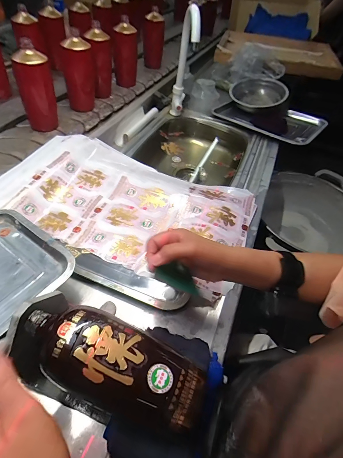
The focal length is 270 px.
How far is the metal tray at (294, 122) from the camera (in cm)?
95.6
